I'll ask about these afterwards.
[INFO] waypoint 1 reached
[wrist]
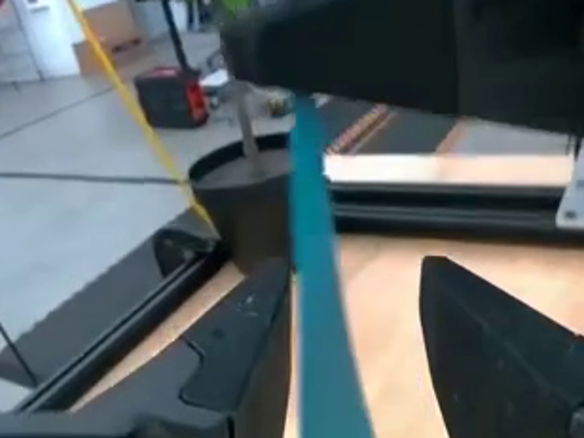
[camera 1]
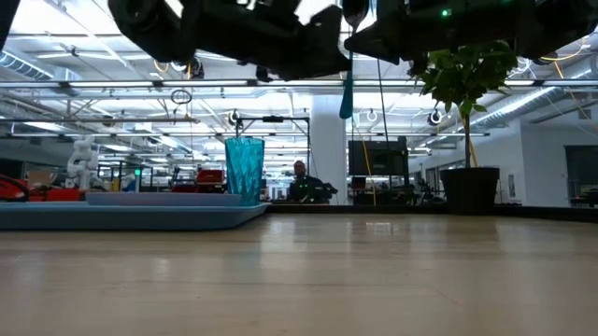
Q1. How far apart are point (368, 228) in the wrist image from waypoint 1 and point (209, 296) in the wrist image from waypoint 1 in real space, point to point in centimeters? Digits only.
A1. 15.7

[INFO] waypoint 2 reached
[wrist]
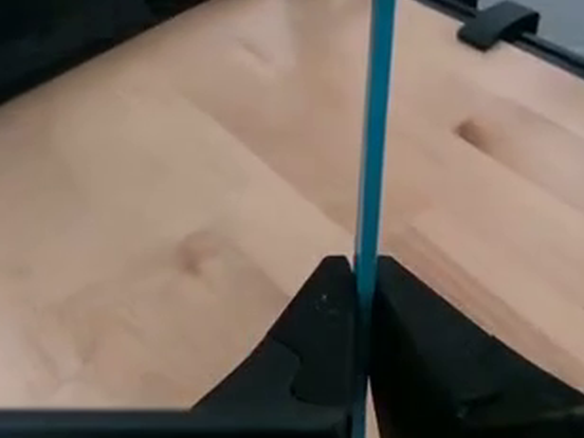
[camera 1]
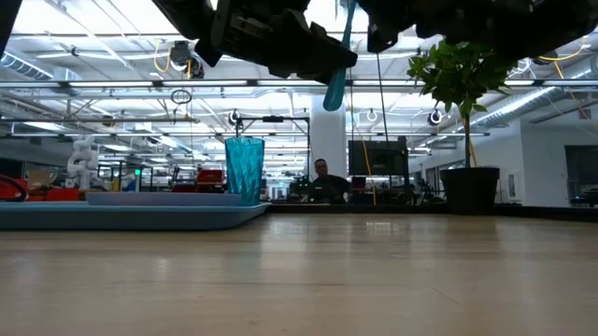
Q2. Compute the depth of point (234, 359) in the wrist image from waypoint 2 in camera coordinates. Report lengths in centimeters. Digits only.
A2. 28.3

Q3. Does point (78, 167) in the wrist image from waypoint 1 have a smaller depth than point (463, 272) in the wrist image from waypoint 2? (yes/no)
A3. no

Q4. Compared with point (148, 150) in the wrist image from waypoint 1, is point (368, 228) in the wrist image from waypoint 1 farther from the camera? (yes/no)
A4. no

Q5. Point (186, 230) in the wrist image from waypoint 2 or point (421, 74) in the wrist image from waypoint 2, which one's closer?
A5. point (186, 230) in the wrist image from waypoint 2

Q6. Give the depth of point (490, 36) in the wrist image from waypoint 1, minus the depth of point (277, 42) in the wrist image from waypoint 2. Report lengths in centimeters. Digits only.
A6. -33.8

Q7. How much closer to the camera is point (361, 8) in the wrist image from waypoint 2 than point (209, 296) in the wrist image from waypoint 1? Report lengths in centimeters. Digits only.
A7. 8.2

